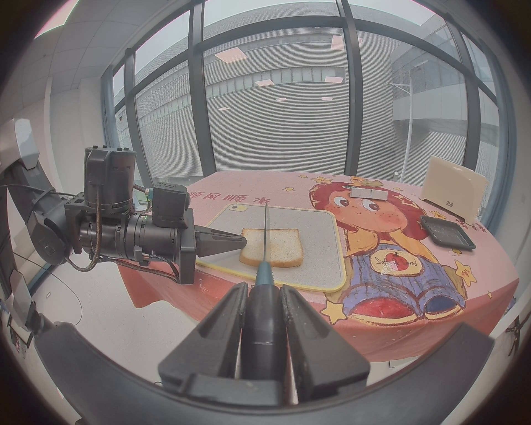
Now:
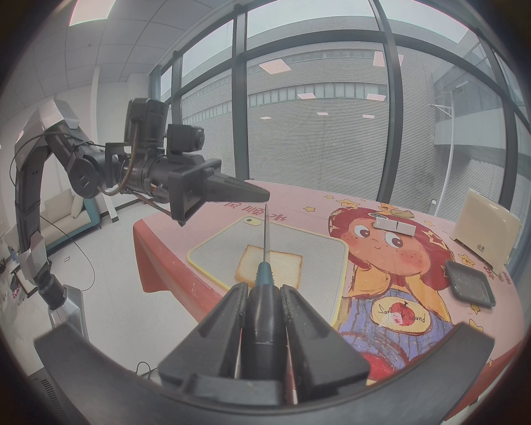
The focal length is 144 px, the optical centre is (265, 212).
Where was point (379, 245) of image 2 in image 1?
[359, 211]
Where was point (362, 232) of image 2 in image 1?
[341, 202]
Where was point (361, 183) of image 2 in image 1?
[327, 162]
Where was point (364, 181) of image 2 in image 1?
[330, 159]
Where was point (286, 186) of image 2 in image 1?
[259, 172]
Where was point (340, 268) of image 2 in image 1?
[333, 234]
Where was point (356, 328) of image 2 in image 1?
[364, 279]
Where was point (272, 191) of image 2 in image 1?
[248, 178]
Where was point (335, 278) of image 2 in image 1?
[332, 242]
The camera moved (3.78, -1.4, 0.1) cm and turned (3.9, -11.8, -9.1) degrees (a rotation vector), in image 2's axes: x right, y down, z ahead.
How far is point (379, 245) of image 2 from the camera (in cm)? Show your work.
In image 1: (359, 211)
Lens distortion: too large to triangulate
Depth by eye ≈ 24.9 cm
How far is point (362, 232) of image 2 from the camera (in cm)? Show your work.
In image 1: (341, 202)
Lens distortion: too large to triangulate
Depth by eye ≈ 29.9 cm
